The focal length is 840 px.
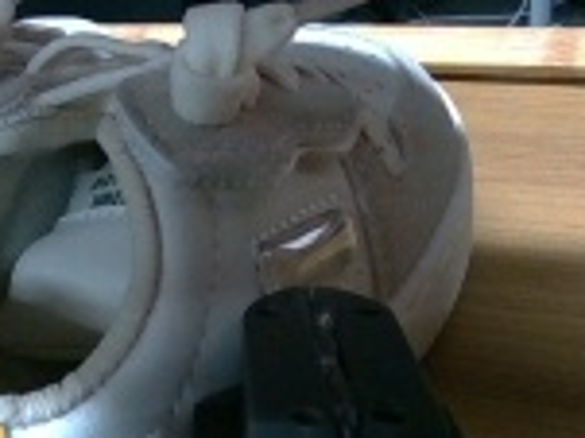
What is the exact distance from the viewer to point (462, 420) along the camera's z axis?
0.465 feet

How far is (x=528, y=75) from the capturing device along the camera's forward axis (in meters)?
0.220

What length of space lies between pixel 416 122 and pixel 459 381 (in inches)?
1.92

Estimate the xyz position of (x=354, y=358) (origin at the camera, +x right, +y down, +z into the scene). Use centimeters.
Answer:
(0.7, 1.5, 9.1)

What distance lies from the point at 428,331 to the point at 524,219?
4.5 centimetres

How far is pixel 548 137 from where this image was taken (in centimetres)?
20.0

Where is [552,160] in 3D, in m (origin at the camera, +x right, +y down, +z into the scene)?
(0.057, -0.012, 0.194)

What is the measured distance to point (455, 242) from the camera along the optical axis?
6.03 inches

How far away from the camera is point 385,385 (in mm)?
85

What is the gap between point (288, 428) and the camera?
2.99 inches

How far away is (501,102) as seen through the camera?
0.702 feet

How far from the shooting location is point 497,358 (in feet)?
0.496

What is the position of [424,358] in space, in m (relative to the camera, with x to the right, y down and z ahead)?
(0.024, 0.025, 0.152)

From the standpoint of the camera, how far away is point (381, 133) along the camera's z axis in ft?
0.500
